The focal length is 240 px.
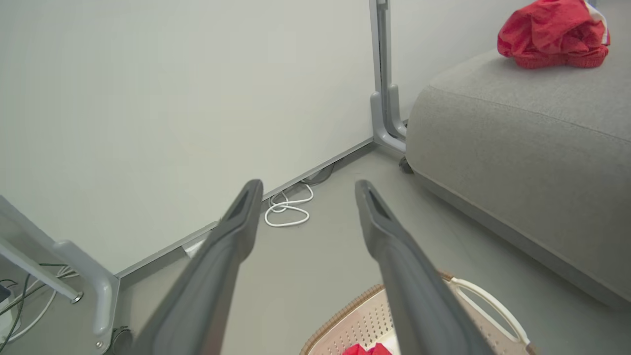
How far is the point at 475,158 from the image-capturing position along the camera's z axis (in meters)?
0.47

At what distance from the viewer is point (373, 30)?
0.71 meters

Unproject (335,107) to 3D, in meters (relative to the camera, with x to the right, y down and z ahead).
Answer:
(0.066, -0.197, 0.769)

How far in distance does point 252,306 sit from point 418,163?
0.55 m

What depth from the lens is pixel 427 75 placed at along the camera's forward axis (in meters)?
0.91

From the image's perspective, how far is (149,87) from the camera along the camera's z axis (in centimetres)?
50.8

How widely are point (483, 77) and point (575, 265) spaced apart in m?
0.36

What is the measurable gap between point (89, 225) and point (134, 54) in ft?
1.39

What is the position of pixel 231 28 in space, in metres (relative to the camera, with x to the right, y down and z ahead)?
(-0.187, -0.316, 0.533)

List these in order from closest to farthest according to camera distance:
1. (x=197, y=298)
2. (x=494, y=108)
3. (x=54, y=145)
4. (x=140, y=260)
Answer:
1. (x=197, y=298)
2. (x=494, y=108)
3. (x=54, y=145)
4. (x=140, y=260)

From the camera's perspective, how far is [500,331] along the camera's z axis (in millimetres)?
321

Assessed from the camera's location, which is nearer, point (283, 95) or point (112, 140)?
point (112, 140)

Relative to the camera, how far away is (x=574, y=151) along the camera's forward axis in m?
0.33

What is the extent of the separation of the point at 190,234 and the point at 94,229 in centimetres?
22.8

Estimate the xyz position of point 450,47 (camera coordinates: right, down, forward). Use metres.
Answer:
(0.508, -0.460, 0.895)

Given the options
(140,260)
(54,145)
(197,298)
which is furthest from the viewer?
(140,260)

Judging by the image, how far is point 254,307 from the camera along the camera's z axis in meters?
0.58

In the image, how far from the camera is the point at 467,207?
1.828ft

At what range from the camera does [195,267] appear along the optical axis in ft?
0.22

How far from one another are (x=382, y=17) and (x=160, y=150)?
709 millimetres

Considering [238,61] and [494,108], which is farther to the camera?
[238,61]

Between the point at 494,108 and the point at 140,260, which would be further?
the point at 140,260

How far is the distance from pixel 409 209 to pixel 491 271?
243mm
